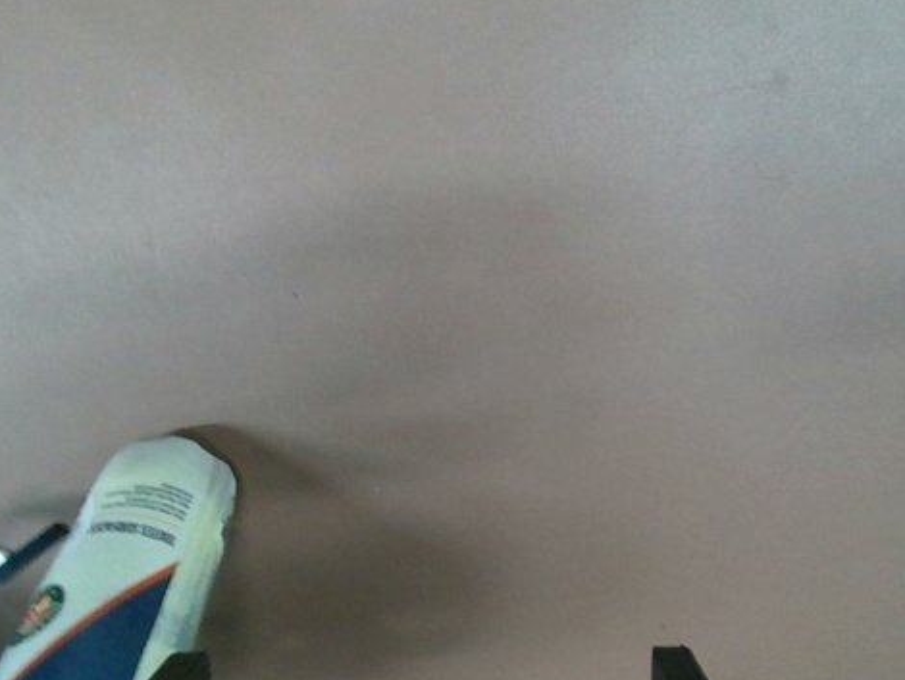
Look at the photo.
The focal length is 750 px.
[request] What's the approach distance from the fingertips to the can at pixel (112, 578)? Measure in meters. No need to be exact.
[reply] 0.14 meters forward.
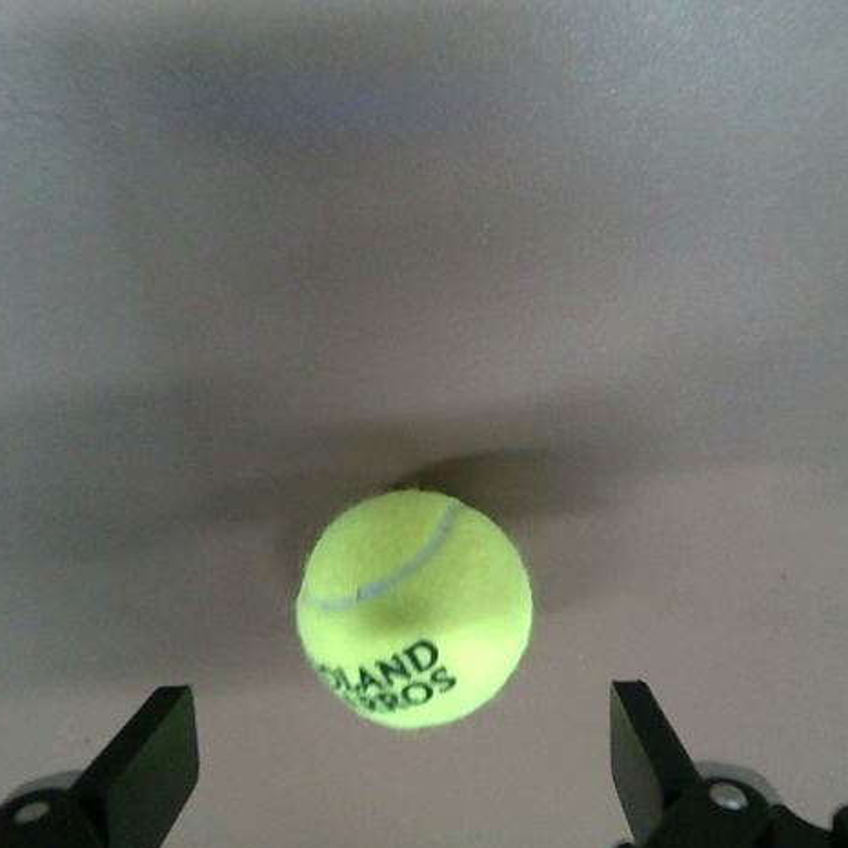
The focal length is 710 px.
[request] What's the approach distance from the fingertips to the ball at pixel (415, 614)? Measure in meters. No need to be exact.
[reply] 0.02 meters forward.
